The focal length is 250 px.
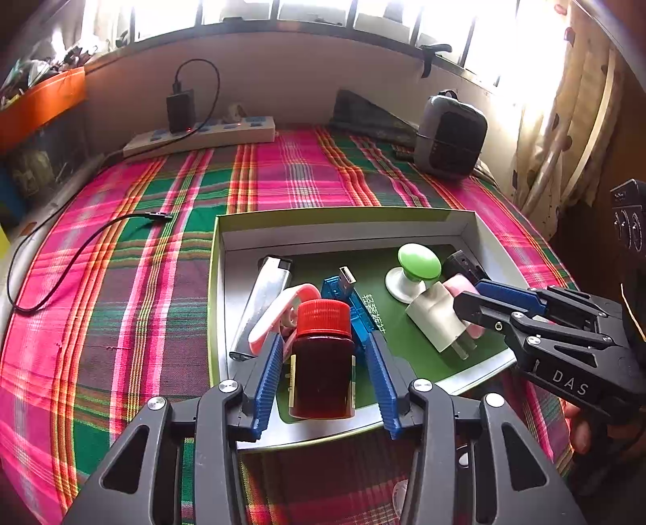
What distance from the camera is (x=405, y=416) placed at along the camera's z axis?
0.07m

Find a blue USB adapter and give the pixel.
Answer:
(345,290)

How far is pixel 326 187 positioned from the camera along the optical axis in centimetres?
26.8

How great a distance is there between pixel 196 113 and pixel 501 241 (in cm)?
54.3

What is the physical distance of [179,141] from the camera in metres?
0.29

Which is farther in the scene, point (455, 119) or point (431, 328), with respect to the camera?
point (455, 119)

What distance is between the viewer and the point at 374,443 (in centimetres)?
11.4

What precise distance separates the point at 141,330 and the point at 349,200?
22.7 centimetres

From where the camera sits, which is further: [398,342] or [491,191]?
[491,191]

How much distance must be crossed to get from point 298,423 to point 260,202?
0.644ft

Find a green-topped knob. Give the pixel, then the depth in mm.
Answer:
(418, 265), 160 mm

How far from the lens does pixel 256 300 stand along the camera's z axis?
14.8cm

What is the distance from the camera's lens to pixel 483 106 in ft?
1.39

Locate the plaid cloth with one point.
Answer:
[141,282]

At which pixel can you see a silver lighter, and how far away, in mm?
(262, 299), 148 mm

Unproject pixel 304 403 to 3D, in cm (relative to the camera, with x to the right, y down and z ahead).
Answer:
(-0.8, 5.9, 10.3)

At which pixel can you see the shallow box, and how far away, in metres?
(344, 226), 0.195 metres

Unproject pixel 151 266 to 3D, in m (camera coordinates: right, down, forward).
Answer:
(-0.139, -0.007, 0.167)

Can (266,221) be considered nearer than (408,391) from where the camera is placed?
No

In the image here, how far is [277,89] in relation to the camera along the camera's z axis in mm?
361

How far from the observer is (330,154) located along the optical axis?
0.34 m

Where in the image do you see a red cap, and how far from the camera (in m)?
(324, 318), 0.116 m

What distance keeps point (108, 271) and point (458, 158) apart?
18.48 inches
